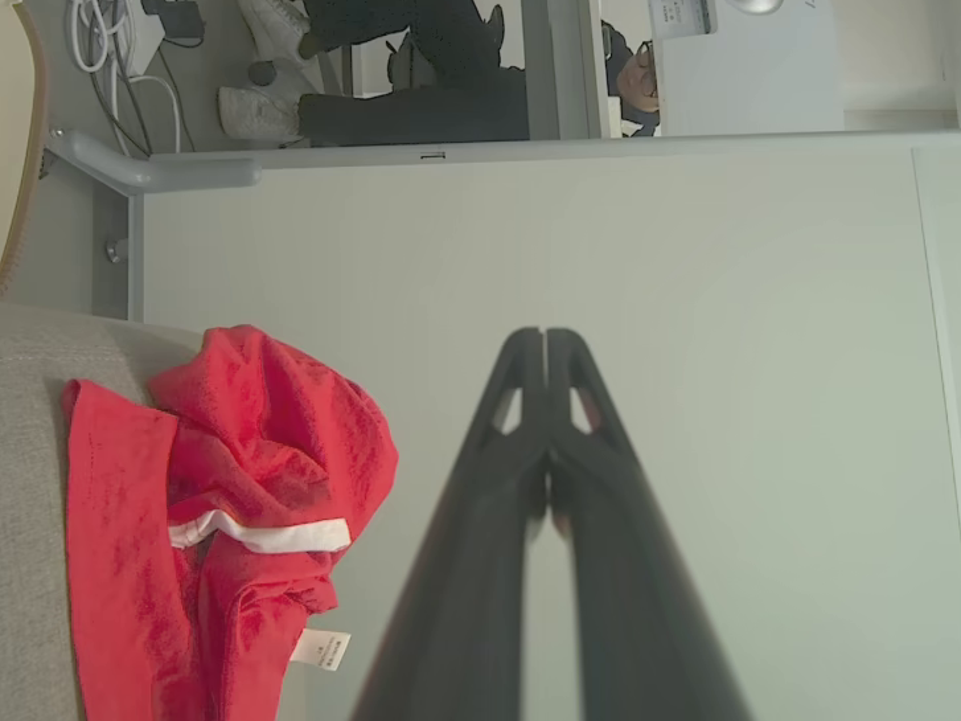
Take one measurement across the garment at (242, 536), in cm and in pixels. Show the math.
Actual size ≈ 14.6 cm
Endpoints: (66, 540), (358, 535)
Size in the image = sqrt((358 - 66)^2 + (540 - 535)^2) = 292 px
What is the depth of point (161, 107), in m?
1.173
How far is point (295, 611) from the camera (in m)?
0.366
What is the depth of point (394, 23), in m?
1.752
